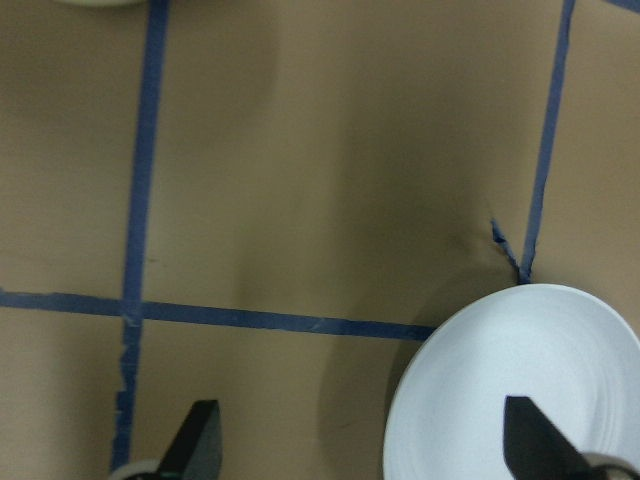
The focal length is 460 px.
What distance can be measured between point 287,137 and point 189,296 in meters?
0.106

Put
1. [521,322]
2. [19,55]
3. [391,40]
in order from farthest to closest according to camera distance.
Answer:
[521,322], [391,40], [19,55]

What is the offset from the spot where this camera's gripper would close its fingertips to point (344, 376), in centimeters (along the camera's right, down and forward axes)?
(0.1, 2.6, 12.8)

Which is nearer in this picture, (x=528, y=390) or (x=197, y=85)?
(x=197, y=85)

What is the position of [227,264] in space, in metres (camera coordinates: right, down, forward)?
(-0.054, 0.013, 0.264)

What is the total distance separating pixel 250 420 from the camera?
27.7 centimetres

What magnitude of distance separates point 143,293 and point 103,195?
5.6 centimetres

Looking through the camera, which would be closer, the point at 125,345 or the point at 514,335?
the point at 125,345

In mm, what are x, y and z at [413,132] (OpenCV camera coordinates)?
(55, -67, 284)

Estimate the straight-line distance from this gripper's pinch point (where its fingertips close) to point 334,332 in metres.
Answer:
0.124

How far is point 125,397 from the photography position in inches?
10.10

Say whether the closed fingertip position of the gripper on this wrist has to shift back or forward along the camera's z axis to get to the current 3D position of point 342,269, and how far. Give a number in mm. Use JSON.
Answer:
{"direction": "forward", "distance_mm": 121}

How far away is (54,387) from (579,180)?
0.349 metres

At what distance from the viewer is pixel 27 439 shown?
0.813 feet

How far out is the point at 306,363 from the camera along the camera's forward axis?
281 millimetres

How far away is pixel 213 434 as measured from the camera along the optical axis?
0.138 meters

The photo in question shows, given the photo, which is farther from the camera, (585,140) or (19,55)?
(585,140)

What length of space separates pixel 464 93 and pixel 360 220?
4.08 inches

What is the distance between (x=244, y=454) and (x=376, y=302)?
121mm

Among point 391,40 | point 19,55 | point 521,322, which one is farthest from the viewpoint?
point 521,322

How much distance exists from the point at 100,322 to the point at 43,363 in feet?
0.117

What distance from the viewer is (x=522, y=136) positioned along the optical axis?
0.303 m

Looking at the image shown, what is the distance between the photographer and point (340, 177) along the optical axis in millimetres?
275

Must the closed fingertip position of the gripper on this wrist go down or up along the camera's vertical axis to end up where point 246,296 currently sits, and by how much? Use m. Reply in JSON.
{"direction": "up", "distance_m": 0.026}

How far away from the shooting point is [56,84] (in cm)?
23.3

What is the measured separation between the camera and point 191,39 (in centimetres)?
24.6

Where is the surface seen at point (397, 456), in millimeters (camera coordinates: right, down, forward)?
(47, 134, 289)
